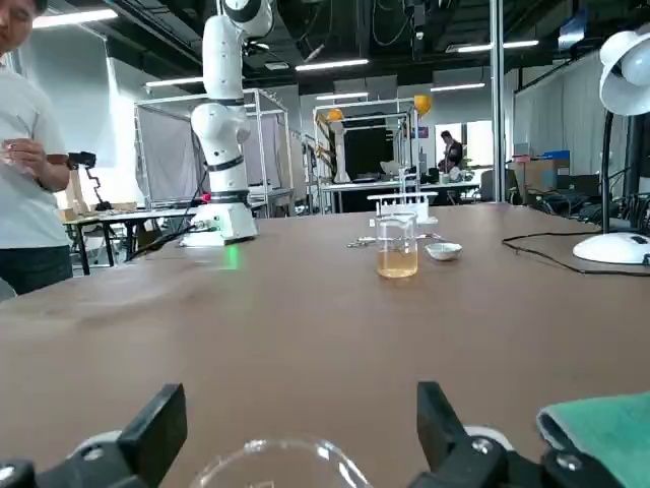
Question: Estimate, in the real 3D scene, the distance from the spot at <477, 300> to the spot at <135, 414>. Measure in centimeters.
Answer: Approximately 42 cm

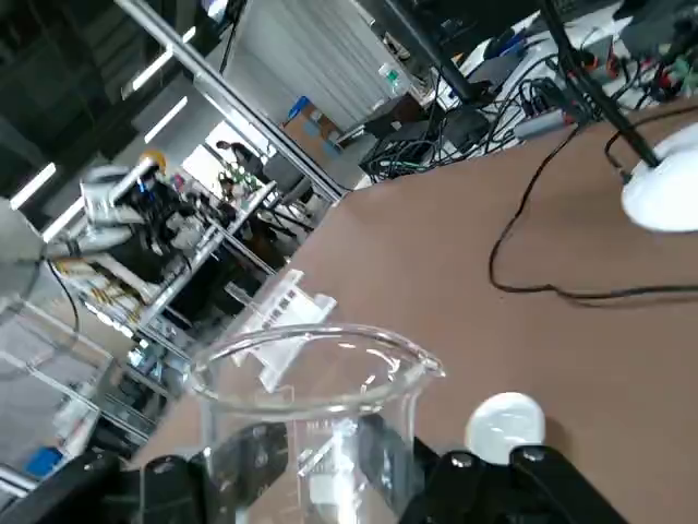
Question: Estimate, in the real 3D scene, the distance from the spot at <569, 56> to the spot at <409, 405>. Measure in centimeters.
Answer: Approximately 37 cm

